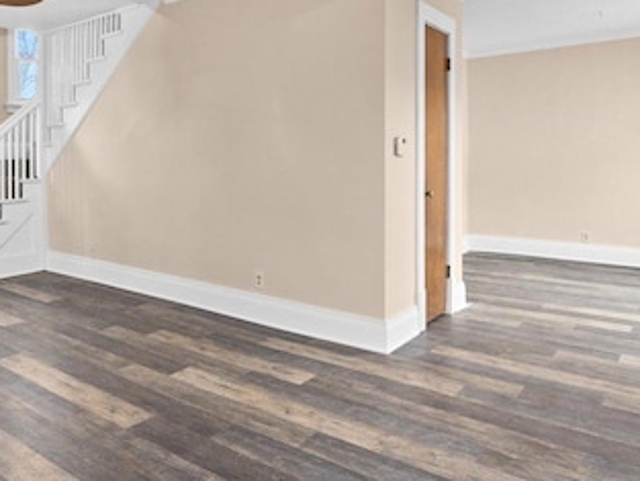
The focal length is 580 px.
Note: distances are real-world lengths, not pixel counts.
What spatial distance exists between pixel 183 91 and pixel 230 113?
0.57 m

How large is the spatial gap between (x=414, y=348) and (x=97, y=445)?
2.17 metres

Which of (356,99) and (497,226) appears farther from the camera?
(497,226)

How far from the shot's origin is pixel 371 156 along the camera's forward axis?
3767 mm

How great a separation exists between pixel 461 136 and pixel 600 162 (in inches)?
104

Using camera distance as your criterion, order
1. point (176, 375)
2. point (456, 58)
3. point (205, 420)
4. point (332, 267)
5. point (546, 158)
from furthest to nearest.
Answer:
point (546, 158), point (456, 58), point (332, 267), point (176, 375), point (205, 420)

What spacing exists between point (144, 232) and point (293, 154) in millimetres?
1749

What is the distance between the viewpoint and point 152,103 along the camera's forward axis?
15.6 ft

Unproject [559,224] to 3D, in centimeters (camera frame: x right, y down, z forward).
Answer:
(264, -25, 734)

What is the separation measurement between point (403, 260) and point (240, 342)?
4.02 ft

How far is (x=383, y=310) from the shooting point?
12.7ft

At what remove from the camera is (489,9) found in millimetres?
5432

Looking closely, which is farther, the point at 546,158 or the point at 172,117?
the point at 546,158

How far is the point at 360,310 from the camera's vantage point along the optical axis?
395 cm

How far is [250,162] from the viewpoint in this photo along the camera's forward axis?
425 cm

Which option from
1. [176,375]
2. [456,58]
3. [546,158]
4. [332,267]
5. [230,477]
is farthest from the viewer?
[546,158]

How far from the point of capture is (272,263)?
4263 millimetres

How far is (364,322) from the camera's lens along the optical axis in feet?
12.9

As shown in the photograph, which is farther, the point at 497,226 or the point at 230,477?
the point at 497,226

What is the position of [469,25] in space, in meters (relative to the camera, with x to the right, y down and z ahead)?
(1.47, -2.20, 6.04)

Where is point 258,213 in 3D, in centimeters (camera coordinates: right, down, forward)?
(-47, -21, 428)

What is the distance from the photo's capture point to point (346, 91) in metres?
3.79

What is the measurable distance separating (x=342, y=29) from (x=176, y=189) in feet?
6.29
